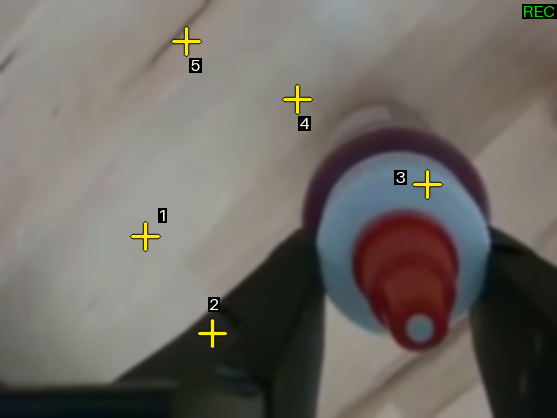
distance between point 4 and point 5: 4.0 centimetres
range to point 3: 8.9 centimetres
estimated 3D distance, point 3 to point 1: 14.1 centimetres
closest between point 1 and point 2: Point 2
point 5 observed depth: 19.3 centimetres
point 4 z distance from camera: 19.2 centimetres
